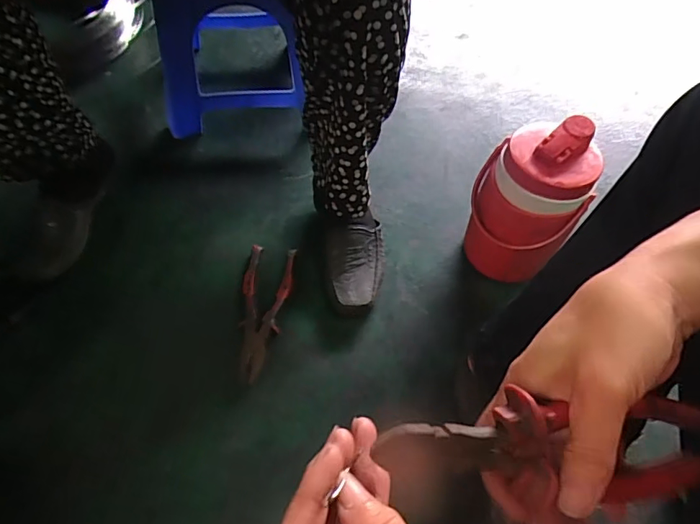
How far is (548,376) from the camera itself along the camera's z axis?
218 mm

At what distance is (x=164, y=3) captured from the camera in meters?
0.663

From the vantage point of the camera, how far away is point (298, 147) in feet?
2.595

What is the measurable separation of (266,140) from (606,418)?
2.332 ft

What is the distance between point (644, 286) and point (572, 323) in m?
0.035

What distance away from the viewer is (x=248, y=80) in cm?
91.9

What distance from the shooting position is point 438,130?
86.4cm

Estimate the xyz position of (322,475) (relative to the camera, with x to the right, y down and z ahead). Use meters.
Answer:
(-0.011, 0.083, 0.189)

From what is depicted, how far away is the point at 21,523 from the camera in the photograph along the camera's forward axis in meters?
0.504

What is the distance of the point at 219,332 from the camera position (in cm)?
61.1

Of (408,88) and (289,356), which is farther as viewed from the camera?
(408,88)

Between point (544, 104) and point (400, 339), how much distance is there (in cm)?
56.4

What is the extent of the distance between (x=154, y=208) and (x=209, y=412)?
327 mm

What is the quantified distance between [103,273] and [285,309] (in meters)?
0.247

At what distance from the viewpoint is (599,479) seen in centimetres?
20.0

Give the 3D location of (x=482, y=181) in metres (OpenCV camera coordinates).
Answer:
(0.172, -0.105, 0.627)

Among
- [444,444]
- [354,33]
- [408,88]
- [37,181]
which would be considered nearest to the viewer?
[444,444]

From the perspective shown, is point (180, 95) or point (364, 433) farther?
point (180, 95)

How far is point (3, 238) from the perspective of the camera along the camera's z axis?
0.592m

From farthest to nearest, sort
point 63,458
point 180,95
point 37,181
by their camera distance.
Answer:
1. point 180,95
2. point 37,181
3. point 63,458

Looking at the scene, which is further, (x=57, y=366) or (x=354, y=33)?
(x=57, y=366)

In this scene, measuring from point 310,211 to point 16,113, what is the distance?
382 millimetres

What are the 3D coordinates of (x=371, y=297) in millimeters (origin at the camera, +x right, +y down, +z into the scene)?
(29, 47, 633)
